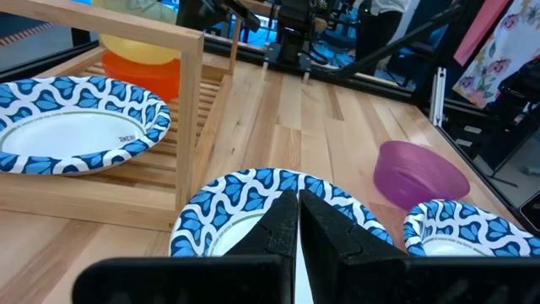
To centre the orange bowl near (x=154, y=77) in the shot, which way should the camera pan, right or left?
left
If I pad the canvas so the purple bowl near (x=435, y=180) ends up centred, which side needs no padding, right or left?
left
